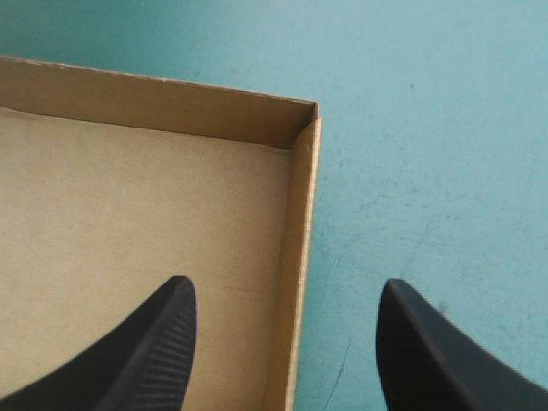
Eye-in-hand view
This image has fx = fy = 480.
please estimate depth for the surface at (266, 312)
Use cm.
approximately 29.4 cm
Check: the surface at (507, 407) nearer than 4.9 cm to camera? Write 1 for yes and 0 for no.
0
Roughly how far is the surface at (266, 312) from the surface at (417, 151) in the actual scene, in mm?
approximately 138 mm
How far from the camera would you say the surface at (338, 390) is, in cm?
approximately 29.6 cm
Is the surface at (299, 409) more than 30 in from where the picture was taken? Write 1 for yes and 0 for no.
0
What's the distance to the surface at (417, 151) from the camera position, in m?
approximately 0.307 m
